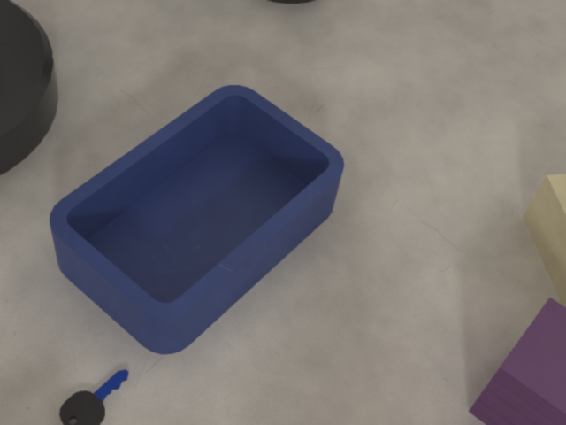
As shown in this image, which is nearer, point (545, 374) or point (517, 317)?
point (545, 374)

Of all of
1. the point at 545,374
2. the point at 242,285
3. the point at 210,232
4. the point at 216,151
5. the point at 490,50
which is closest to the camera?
the point at 545,374

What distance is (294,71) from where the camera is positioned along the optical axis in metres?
0.513

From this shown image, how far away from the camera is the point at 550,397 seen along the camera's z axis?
1.125 feet

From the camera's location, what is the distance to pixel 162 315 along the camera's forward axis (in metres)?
0.360

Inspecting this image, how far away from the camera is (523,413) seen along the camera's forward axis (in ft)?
1.176

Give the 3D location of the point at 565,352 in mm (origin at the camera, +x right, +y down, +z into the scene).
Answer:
(124, 61, 357)

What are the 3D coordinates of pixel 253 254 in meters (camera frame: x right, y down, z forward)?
(-0.014, 0.020, 0.386)

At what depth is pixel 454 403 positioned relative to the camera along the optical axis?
15.30 inches

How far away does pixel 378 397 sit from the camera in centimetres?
38.6

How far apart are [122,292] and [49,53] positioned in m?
0.163

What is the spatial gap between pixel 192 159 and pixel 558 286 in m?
0.210

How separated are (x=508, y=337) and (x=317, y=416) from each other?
11.0 centimetres

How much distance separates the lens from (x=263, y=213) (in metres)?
0.440

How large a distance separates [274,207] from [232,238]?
31 millimetres

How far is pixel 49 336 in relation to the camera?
0.387 metres

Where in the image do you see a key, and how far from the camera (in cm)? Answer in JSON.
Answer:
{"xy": [90, 402], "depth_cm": 36.6}

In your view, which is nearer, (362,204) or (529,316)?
(529,316)
